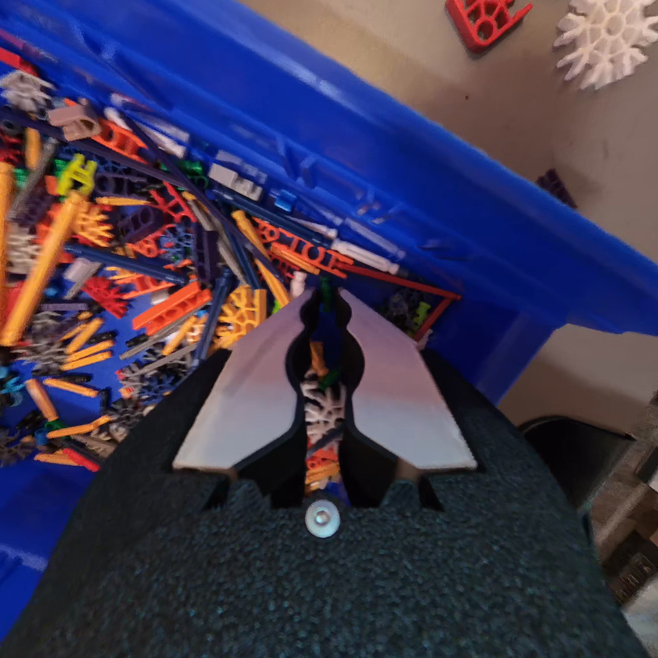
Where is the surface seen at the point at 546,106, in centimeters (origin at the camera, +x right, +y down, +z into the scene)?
(9.5, -9.8, 13.2)

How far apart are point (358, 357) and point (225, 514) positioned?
0.055 m

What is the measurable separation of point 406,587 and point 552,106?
7.18 inches

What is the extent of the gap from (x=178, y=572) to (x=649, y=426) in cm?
185.9

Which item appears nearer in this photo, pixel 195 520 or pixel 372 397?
pixel 195 520

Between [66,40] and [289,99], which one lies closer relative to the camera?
[289,99]

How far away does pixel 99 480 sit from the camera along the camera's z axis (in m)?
0.061

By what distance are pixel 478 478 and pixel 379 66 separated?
0.157m

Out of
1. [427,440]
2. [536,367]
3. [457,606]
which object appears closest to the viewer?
[457,606]

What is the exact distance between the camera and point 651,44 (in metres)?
0.125

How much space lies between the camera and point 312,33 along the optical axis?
0.407ft

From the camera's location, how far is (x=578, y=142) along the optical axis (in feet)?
0.446

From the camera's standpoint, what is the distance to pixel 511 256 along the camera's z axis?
6.9cm

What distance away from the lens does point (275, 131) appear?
65mm

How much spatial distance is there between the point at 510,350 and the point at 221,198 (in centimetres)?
13.2

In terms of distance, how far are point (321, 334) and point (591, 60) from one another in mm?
163

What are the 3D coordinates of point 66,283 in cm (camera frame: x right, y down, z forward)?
(-13.1, -2.3, 15.1)

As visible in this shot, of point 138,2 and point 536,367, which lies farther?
point 536,367

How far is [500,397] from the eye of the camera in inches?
4.64

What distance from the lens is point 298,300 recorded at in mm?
120

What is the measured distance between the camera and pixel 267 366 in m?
0.089

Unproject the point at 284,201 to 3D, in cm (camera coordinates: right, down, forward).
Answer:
(-2.0, -5.7, 13.3)

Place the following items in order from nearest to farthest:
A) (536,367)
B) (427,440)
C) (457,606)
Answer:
1. (457,606)
2. (427,440)
3. (536,367)
